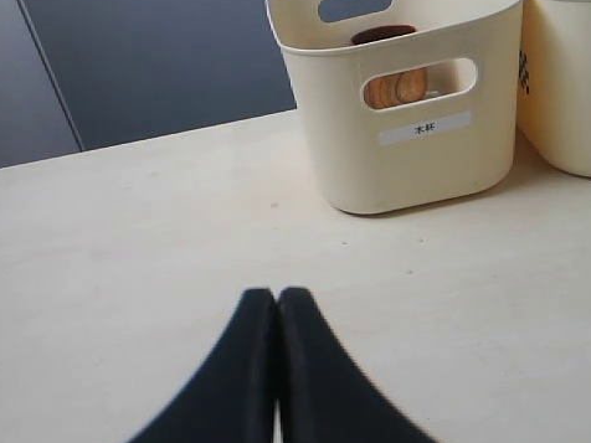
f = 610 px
the wooden cup near (395, 88) camera distance - 57 centimetres.
the dark blue-grey wall near (160, 14) depth from viewpoint - 97 centimetres.
the spot at pixel (406, 255) depth estimate - 46 centimetres.
estimated depth of the spot at pixel (432, 246) - 47 centimetres.
the spot at pixel (402, 392) vs the spot at pixel (569, 201) nearer - The spot at pixel (402, 392).
dist the spot at pixel (201, 217) to the wooden cup near (395, 88) - 22 centimetres.
front-most of the spot at pixel (26, 45), the spot at pixel (201, 217) - The spot at pixel (201, 217).
